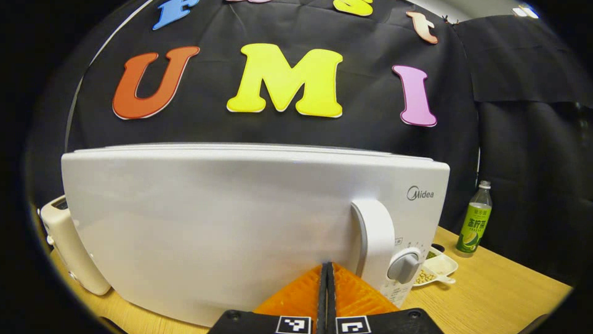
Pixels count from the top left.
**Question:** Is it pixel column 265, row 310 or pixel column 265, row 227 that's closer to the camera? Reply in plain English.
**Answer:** It's pixel column 265, row 310.

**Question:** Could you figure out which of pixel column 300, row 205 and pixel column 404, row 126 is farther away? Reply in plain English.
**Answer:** Pixel column 404, row 126 is the more distant one.

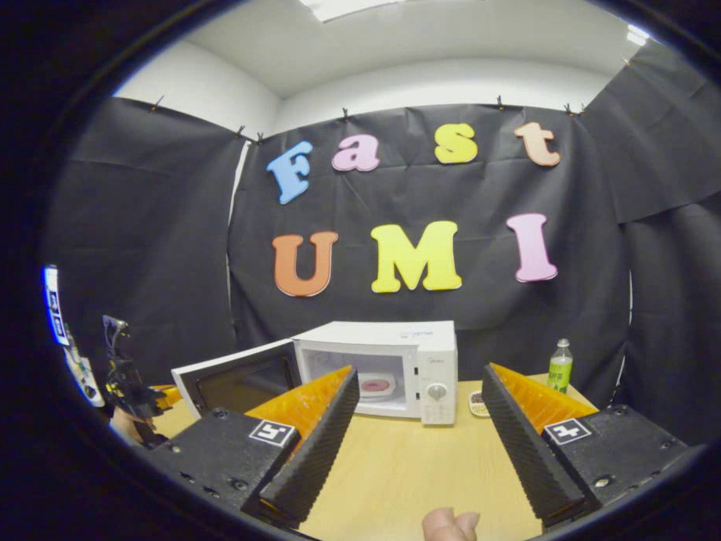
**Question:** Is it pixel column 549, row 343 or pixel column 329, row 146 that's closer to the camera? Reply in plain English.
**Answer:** It's pixel column 549, row 343.

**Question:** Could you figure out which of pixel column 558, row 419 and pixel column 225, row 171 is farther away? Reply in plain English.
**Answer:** Pixel column 225, row 171 is the more distant one.

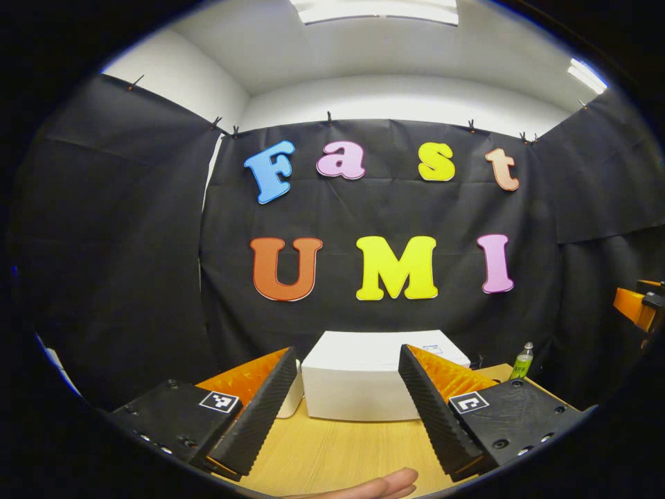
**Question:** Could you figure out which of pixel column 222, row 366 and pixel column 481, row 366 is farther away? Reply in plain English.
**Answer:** Pixel column 222, row 366 is the more distant one.

